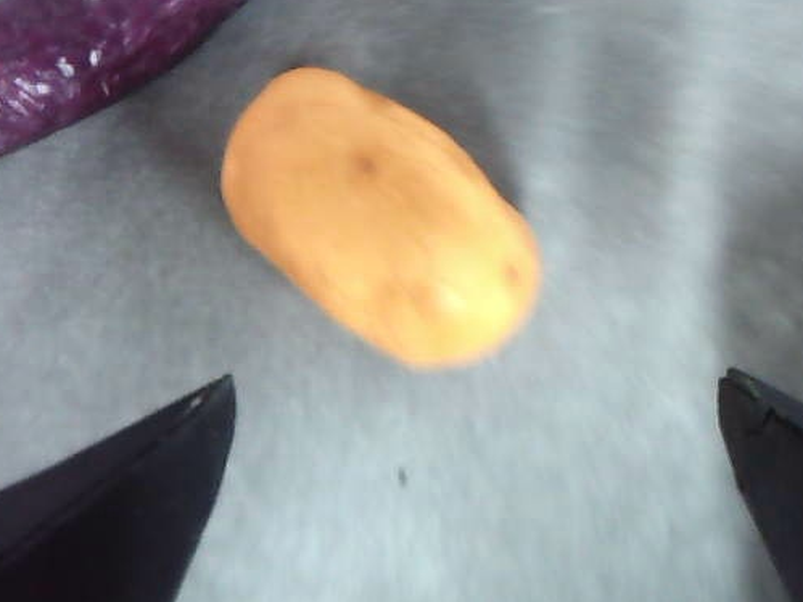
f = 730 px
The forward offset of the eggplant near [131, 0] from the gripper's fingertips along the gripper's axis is 91 mm.
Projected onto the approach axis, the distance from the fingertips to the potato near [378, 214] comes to 60 mm.
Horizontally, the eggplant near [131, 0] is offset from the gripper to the left.
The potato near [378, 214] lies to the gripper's left.
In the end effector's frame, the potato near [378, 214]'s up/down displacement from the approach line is 16 mm up.
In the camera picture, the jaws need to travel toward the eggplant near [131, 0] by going up.
